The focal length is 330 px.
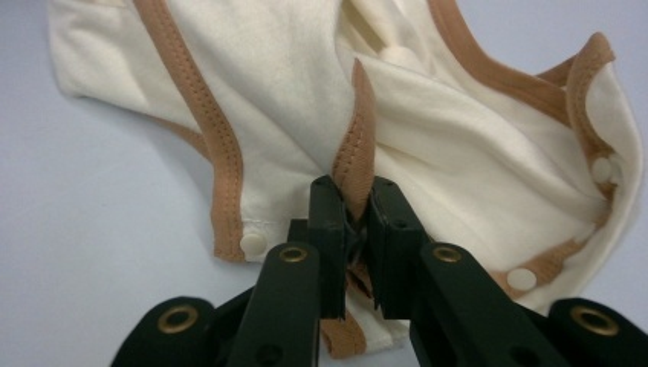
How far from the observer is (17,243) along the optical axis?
4.78 inches

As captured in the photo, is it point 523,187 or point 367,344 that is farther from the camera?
point 523,187

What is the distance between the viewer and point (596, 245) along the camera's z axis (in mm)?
121

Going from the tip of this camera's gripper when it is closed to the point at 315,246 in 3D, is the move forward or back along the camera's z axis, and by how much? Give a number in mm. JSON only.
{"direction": "back", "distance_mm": 35}

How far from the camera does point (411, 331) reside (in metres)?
0.07

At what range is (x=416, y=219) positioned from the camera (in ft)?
0.27

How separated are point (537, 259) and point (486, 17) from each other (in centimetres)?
14.9

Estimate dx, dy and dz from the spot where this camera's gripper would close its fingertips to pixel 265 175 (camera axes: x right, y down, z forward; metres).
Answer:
(-0.030, -0.009, 0.009)

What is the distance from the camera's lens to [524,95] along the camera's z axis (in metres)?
0.16

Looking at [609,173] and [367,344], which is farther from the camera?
[609,173]

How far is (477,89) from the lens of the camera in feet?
0.55

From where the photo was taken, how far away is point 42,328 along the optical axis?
0.11 m

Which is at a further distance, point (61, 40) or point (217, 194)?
point (61, 40)

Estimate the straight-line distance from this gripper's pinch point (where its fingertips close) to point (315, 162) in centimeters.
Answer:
1.9

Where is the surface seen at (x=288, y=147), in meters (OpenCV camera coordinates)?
(-0.013, -0.013, 0.119)

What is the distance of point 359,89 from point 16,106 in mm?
151

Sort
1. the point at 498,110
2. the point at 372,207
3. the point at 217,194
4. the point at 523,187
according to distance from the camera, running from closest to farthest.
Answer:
the point at 372,207 → the point at 217,194 → the point at 523,187 → the point at 498,110

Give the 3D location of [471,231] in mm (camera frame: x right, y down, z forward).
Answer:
(58, 19, 129)

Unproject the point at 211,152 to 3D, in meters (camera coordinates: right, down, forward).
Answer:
(-0.040, -0.011, 0.119)

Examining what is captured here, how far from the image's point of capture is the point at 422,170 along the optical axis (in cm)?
13.9

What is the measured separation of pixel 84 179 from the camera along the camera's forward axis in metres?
0.13

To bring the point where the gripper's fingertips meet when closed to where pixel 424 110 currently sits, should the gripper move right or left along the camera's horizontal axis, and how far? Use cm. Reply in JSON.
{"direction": "right", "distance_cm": 2.9}

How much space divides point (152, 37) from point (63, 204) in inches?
2.89

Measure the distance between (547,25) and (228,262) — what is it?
0.23m

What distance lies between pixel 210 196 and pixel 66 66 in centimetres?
8.4

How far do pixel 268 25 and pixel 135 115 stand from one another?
3.01 inches

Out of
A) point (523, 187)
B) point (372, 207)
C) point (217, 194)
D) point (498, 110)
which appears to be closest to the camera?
point (372, 207)
